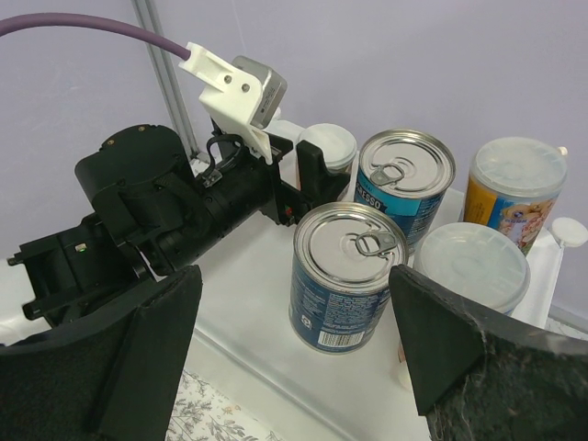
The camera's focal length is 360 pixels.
Input: how far the can near (x=347, y=245) from gripper fingers
A) 12.9 centimeters
B) 26.7 centimeters
Output: A) 12.9 centimeters
Input: Which direction and how far sideways to align the fingertips with the round knob near (x=568, y=231)?
A) 29.0 centimeters right
B) 29.0 centimeters left
Output: A) 29.0 centimeters right
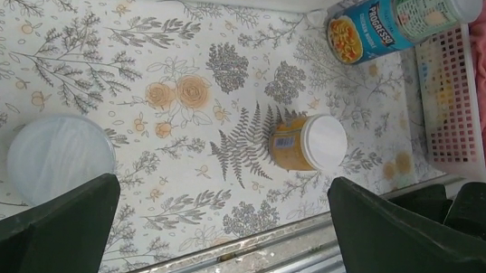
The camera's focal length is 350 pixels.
Input: how far the can near (x=364, y=32) from gripper fingers
A) 57.2 centimeters
B) 27.8 centimeters
C) 39.9 centimeters
Output: C) 39.9 centimeters
